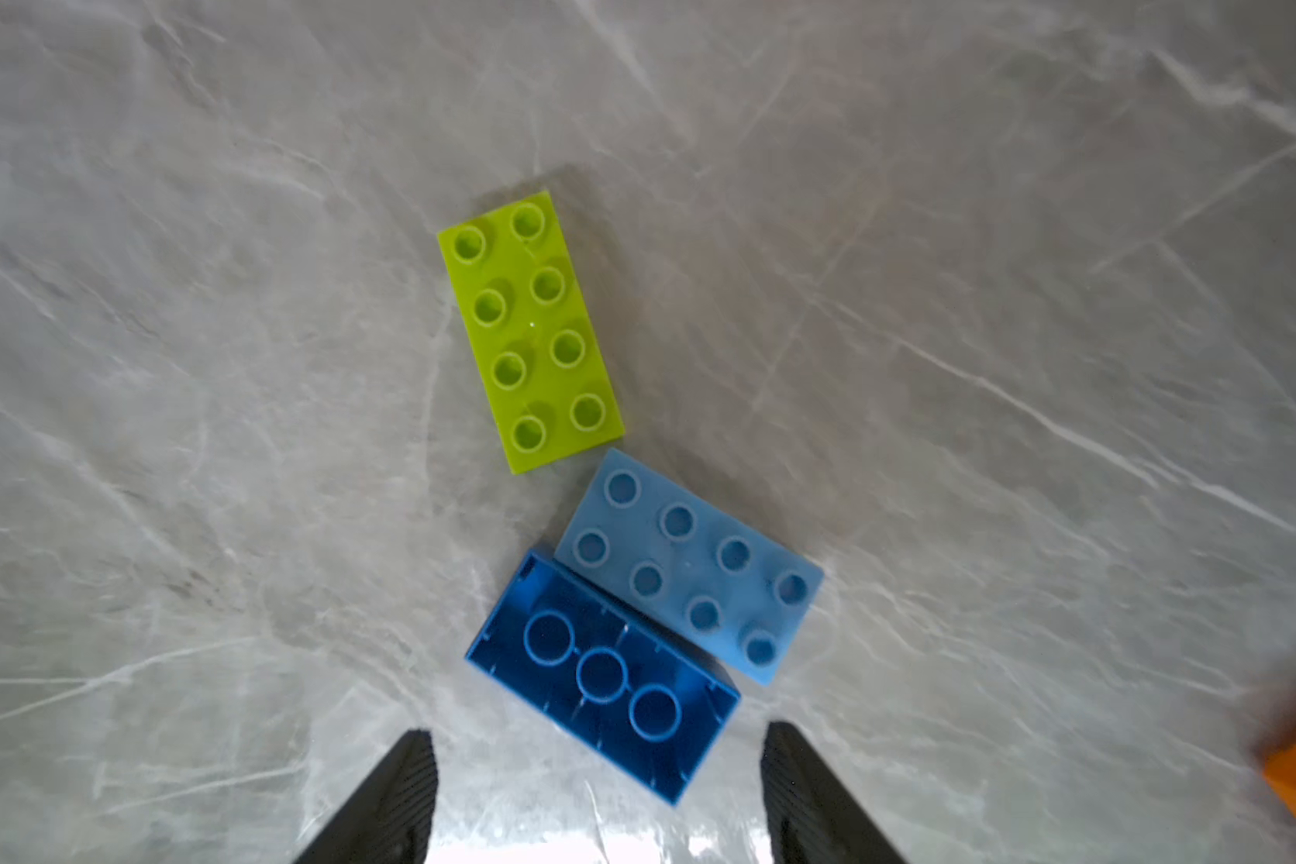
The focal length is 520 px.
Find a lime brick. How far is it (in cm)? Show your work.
Position in the image: (514, 282)
Edge pixels: (492, 212), (569, 454)
Apparent size = √((569 − 492)² + (454 − 212)²) = 254 px
Physical size ≈ 6.2 cm
Distance from the camera = focal length × physical size ÷ apparent size = 520 × 6.2 ÷ 254 = 12.7 cm
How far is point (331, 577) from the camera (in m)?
0.158
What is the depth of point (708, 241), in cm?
15.5
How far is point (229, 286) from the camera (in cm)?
16.0
